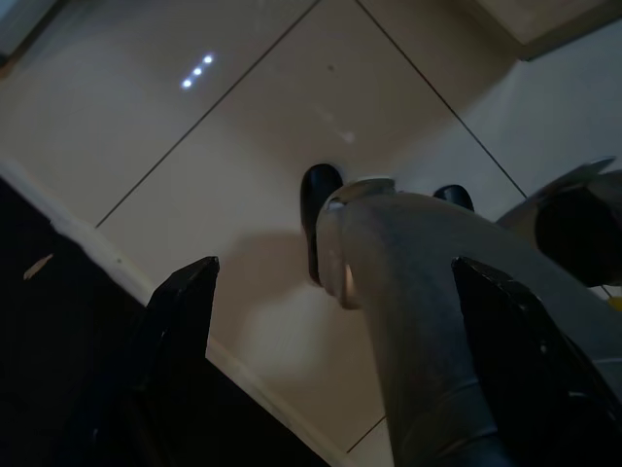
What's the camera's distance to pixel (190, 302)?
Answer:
3.5 inches.
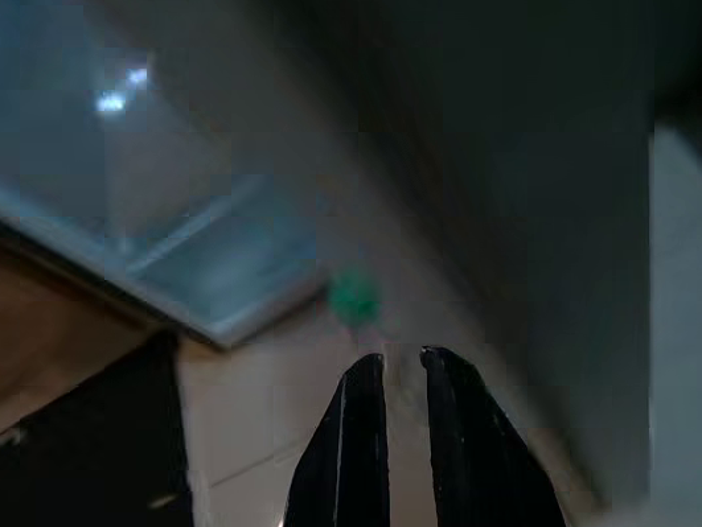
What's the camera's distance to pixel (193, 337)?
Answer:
39.1 inches.
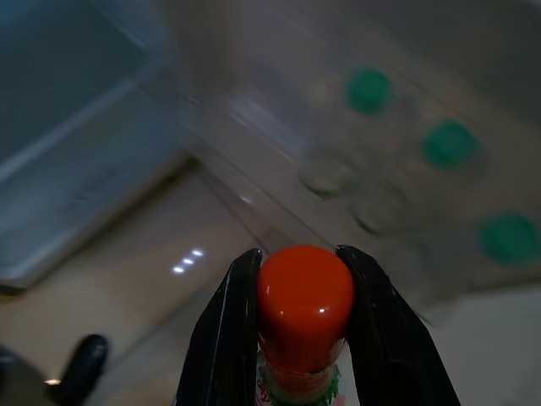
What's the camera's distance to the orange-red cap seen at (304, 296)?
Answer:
3.2 inches.
